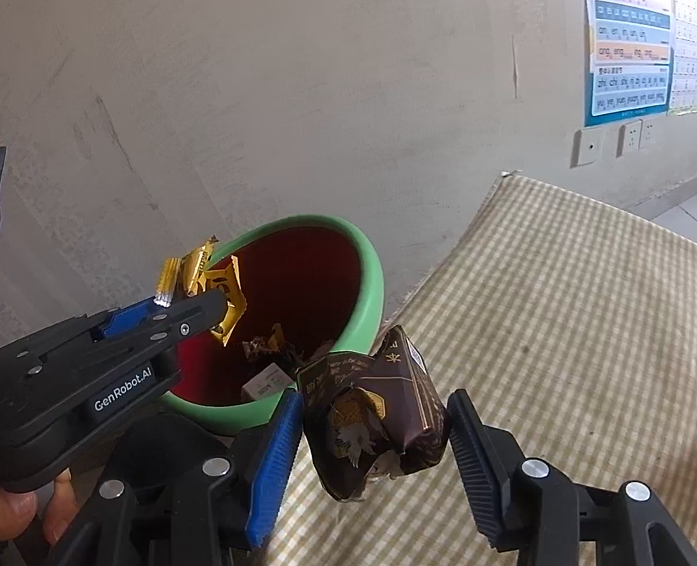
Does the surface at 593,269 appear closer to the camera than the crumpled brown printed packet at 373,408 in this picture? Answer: no
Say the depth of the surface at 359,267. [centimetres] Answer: 31.2 centimetres
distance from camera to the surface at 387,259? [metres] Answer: 0.671 metres
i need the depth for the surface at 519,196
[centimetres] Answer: 38.5 centimetres
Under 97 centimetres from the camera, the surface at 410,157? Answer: yes
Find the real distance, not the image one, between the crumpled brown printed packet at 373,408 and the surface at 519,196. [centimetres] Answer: 37.7 centimetres
